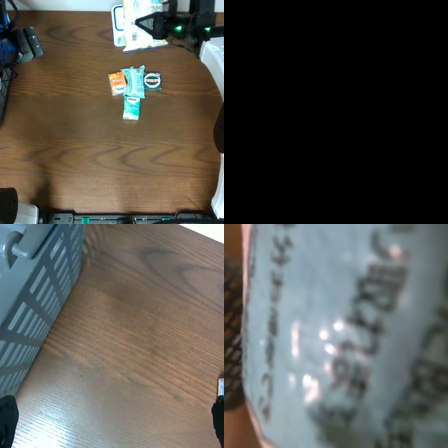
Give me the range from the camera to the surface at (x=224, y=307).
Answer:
40.6 centimeters.
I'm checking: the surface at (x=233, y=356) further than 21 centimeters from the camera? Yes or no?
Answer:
Yes.
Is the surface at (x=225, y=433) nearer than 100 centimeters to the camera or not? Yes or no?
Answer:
Yes.
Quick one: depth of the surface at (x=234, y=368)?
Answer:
47.9 centimeters.
